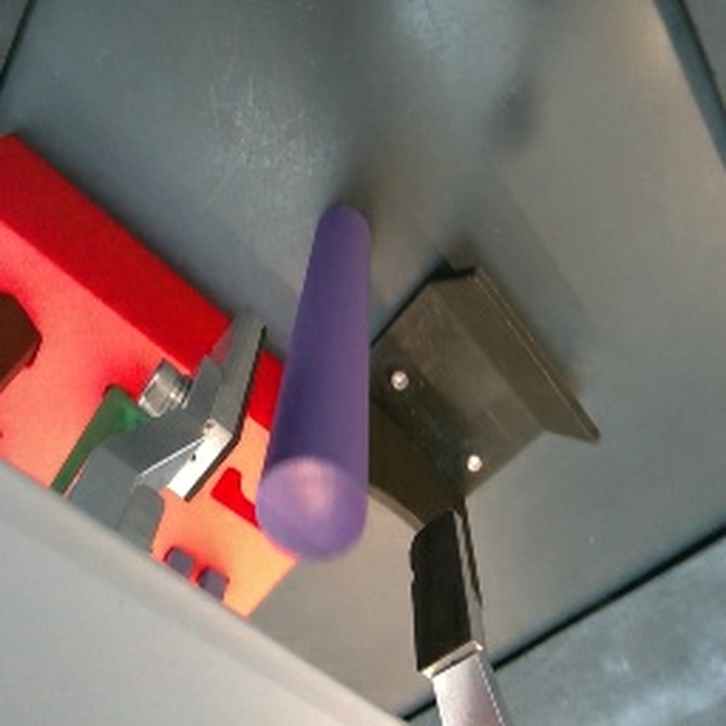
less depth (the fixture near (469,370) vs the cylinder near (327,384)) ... The cylinder.
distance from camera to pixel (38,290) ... 20.8 centimetres.
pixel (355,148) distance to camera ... 22.9 centimetres.
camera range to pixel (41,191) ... 21.7 centimetres.
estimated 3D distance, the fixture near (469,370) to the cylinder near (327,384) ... 15.8 centimetres.
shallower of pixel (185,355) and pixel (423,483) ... Pixel (185,355).
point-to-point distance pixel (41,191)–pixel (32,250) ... 3.2 centimetres.
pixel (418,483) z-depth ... 28.4 centimetres.
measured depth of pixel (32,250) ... 20.0 centimetres.
